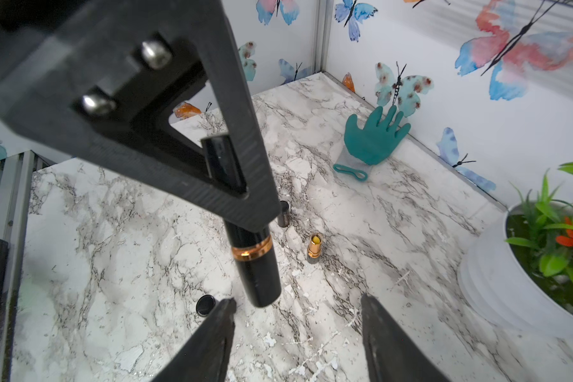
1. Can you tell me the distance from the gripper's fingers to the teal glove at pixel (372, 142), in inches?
It measures 16.4 in.
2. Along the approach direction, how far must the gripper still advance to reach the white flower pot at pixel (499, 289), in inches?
Around 3.9 in to go.
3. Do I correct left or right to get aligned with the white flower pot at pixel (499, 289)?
Confirmed: right.
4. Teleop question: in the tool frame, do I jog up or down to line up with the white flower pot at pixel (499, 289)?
Shift down.
